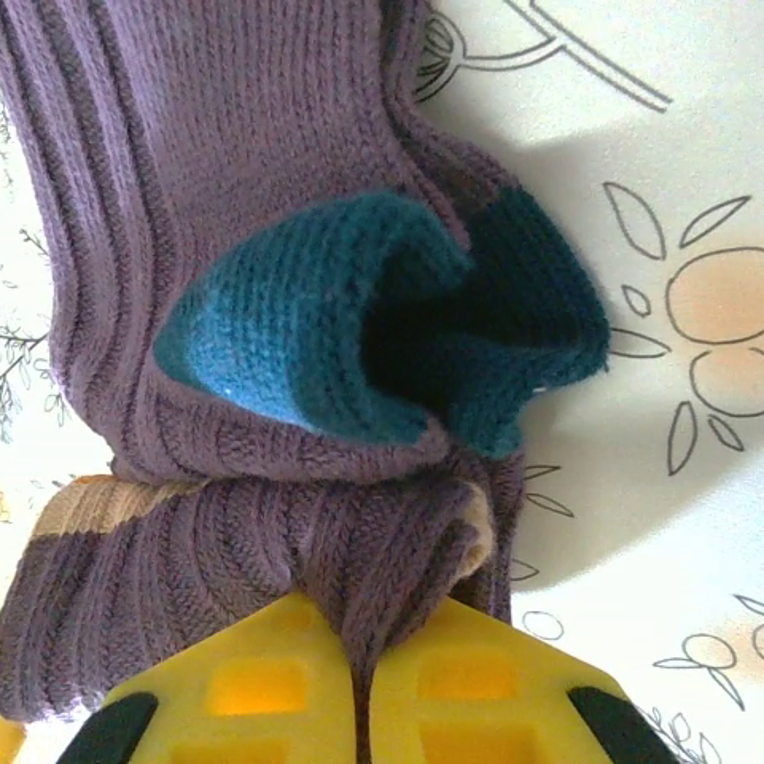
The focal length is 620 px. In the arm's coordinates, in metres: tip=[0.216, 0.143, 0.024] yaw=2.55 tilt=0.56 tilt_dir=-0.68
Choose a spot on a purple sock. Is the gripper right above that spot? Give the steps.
Purple sock: pixel (236, 209)
Spot straight below the gripper: (413, 554)
Gap right in the picture ~ -0.025 m
Gap up in the picture ~ 0.058 m
Picture right, in the arm's axes = (cos(yaw), sin(yaw)) = (cos(2.55), sin(2.55)) = (-0.830, 0.558)
Picture up, in the arm's axes = (-sin(yaw), cos(yaw)) = (-0.558, -0.830)
Move = gap right * picture right + gap up * picture up = -0.025 * (-0.830, 0.558) + 0.058 * (-0.558, -0.830) = (-0.012, -0.062) m
New position = tip + move = (0.216, 0.143) + (-0.012, -0.062) = (0.204, 0.081) m
Distance to move = sqrt((-0.012)**2 + (-0.062)**2) = 0.063 m
Lined up (within 0.02 m)? 0.063 >= 0.02, so no
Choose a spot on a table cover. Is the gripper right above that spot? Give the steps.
Table cover: pixel (731, 158)
Spot straight below the gripper: (413, 554)
Gap right in the picture ~ 0.036 m
Gap up in the picture ~ 0.065 m
Picture right, in the arm's axes = (cos(yaw), sin(yaw)) = (cos(2.55), sin(2.55)) = (-0.830, 0.558)
Picture up, in the arm's axes = (-sin(yaw), cos(yaw)) = (-0.558, -0.830)
Move = gap right * picture right + gap up * picture up = 0.036 * (-0.830, 0.558) + 0.065 * (-0.558, -0.830) = (-0.066, -0.034) m
New position = tip + move = (0.216, 0.143) + (-0.066, -0.034) = (0.150, 0.109) m
Distance to move = sqrt((-0.066)**2 + (-0.034)**2) = 0.074 m
Lined up (within 0.02 m)? 0.074 >= 0.02, so no
